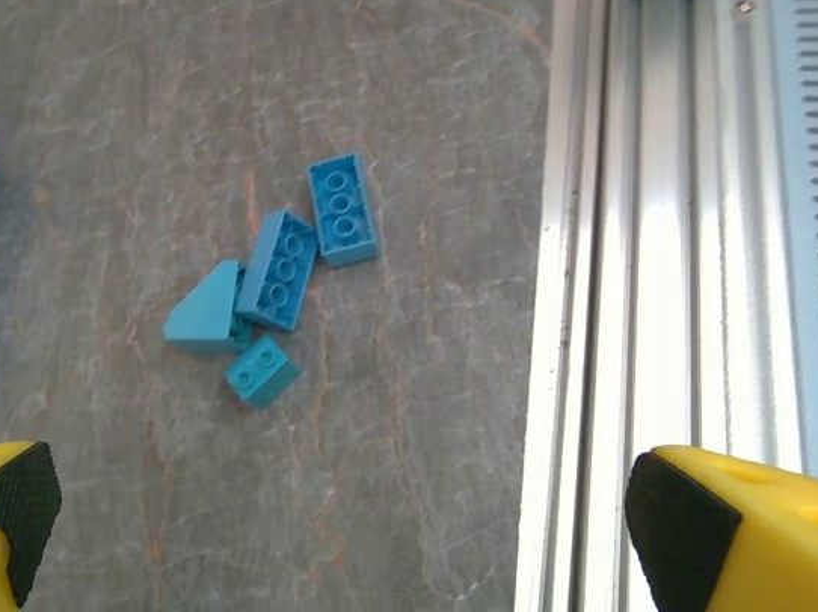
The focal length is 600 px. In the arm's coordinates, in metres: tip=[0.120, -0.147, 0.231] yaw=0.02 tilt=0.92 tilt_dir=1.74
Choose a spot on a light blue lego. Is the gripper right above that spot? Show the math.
Light blue lego: at (337, 183)
Where the gripper would land: (437, 515)
Error right in the image ≈ -0.046 m
Error up in the image ≈ 0.190 m
Image right, in the arm's axes = (cos(yaw), sin(yaw)) = (cos(0.02), sin(0.02)) = (1.000, 0.020)
Image up, in the arm's axes = (-sin(yaw), cos(yaw)) = (-0.020, 1.000)
Move = error right · image right + error up · image up = -0.046 · (1.000, 0.020) + 0.190 · (-0.020, 1.000) = (-0.050, 0.189) m
New position = tip + move = (0.120, -0.147) + (-0.050, 0.189) = (0.070, 0.042) m
Length of the move = √((-0.050)² + 0.189²) = 0.196 m
Lined up (within 0.02 m)? 0.196 ≥ 0.02, so no
